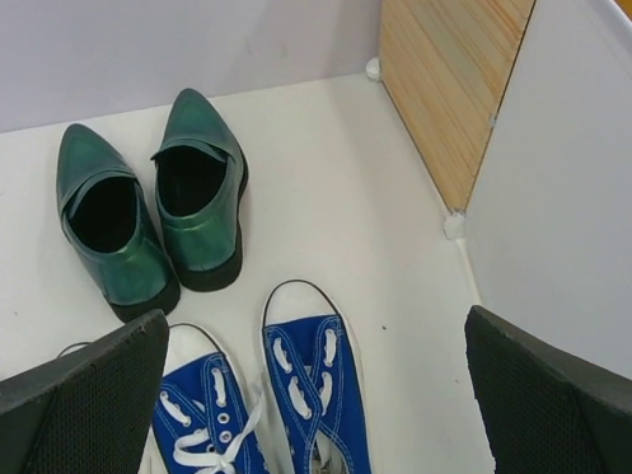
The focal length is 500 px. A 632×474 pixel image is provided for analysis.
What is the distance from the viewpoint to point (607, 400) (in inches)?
3.05

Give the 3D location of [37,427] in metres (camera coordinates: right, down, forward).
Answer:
(-0.046, 0.031, 0.080)

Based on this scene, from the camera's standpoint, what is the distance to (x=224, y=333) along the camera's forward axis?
0.514 m

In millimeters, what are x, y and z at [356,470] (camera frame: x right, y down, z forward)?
(32, 182, 380)

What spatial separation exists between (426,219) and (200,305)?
28.0 cm

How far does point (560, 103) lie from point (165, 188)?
0.387 m

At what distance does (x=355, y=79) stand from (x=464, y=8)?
0.312m

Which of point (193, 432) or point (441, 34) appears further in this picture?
point (441, 34)

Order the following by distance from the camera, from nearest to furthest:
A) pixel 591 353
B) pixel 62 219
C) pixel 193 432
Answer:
1. pixel 591 353
2. pixel 193 432
3. pixel 62 219

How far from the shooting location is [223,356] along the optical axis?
460 millimetres

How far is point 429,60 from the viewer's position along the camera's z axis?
552 mm

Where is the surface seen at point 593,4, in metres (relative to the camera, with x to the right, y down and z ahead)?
(0.164, -0.138, 0.297)

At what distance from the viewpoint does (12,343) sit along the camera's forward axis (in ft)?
1.687

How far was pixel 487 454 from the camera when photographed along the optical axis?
0.434m

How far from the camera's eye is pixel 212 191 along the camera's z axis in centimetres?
56.7

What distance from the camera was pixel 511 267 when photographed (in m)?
0.450

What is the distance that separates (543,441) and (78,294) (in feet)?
1.800

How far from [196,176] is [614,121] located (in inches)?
16.48

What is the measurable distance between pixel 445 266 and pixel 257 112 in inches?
13.80

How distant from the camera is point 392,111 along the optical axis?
710 millimetres

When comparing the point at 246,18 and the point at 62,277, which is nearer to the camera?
the point at 62,277

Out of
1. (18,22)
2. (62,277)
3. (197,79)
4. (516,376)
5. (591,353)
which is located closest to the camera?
(516,376)
